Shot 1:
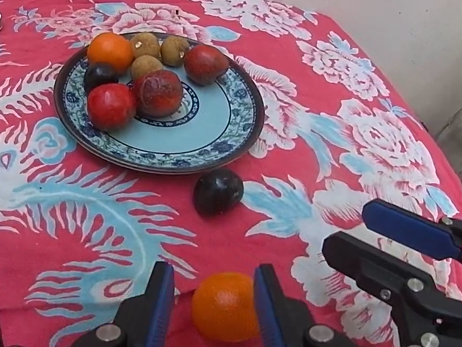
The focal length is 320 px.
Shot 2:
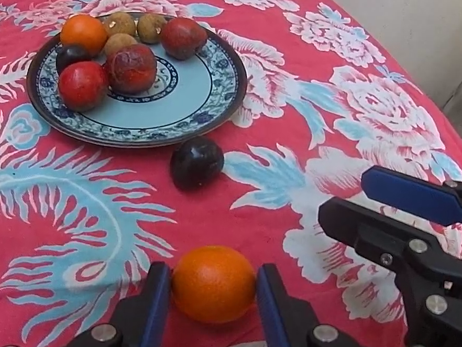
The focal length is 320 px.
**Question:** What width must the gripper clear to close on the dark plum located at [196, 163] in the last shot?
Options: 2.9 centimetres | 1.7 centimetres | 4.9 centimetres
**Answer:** 2.9 centimetres

